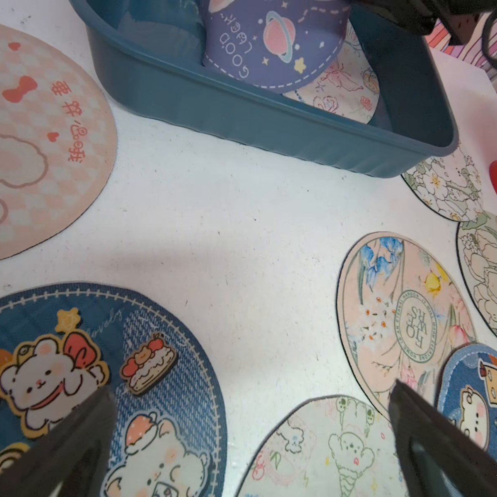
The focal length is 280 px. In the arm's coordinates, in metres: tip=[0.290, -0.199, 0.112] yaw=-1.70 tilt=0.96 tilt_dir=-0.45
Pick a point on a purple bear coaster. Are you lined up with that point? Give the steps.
Purple bear coaster: pixel (273, 42)
Going straight down, the gripper lands at: (185, 391)
Error right in the image ≈ 0.047 m
Error up in the image ≈ 0.280 m
Image right, in the arm's axes = (cos(yaw), sin(yaw)) = (cos(-1.70), sin(-1.70)) = (-0.129, -0.992)
Image up, in the arm's axes = (-sin(yaw), cos(yaw)) = (0.992, -0.129)
Move = error right · image right + error up · image up = 0.047 · (-0.129, -0.992) + 0.280 · (0.992, -0.129) = (0.272, -0.083) m
Target = tip + move = (0.290, -0.199) + (0.272, -0.083) = (0.562, -0.282) m
Length of the move = √(0.272² + (-0.083)²) = 0.284 m
Lined up (within 0.02 m)? 0.284 ≥ 0.02, so no
